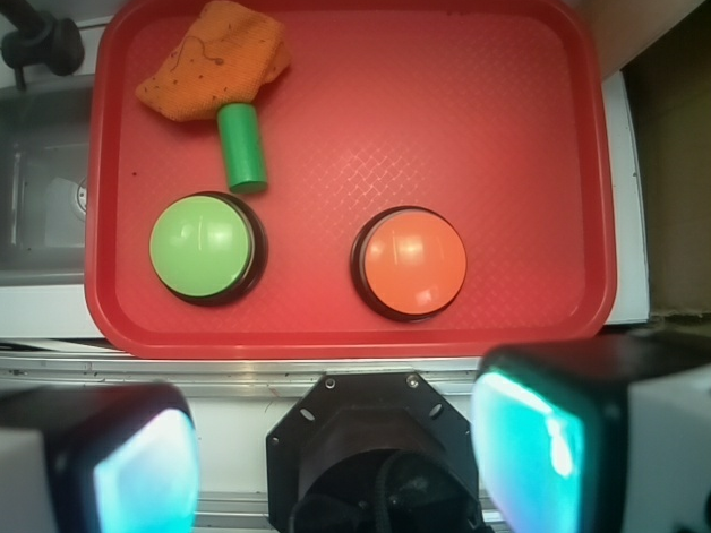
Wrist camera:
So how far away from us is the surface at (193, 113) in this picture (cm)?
~25.8 centimetres
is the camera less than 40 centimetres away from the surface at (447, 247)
yes
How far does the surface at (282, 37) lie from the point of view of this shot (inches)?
~10.1 inches
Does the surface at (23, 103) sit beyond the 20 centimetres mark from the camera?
yes
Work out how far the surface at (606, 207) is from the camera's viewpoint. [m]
~0.291 metres
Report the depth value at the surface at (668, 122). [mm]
~291 millimetres
